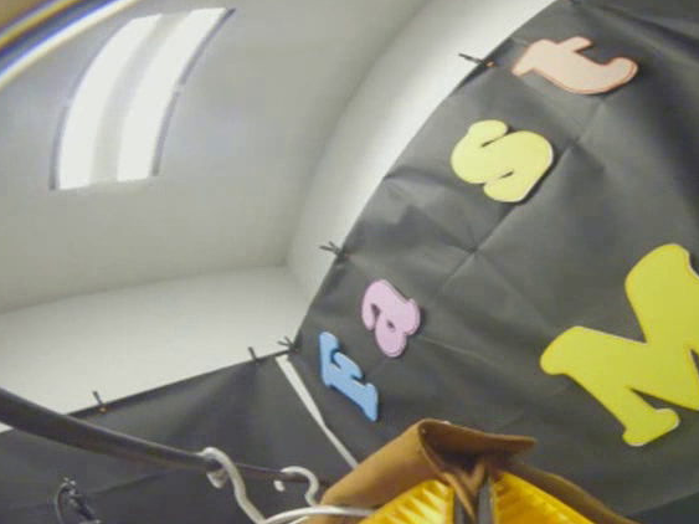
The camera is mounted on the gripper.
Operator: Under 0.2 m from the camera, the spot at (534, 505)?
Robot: Yes
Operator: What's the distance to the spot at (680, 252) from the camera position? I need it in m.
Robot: 0.352
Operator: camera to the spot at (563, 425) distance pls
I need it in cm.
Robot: 55.6
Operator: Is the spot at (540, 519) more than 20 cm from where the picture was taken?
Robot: No
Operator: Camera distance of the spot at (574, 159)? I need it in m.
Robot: 0.489
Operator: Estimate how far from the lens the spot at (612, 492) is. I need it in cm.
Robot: 44.7
